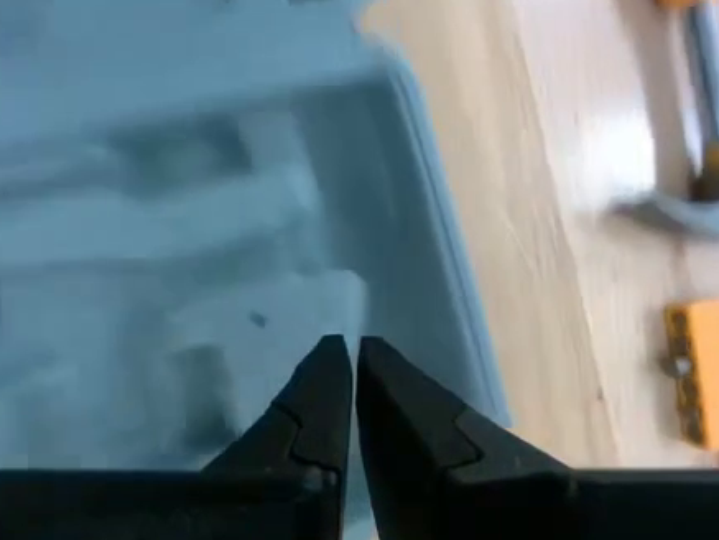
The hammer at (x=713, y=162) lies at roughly 19 cm from the camera.
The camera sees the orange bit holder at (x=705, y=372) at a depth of 19 cm.
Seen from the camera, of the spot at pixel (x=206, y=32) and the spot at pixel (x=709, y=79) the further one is the spot at pixel (x=709, y=79).
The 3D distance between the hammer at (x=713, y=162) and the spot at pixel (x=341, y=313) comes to 14 cm.
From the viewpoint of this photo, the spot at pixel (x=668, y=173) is 20 cm away.
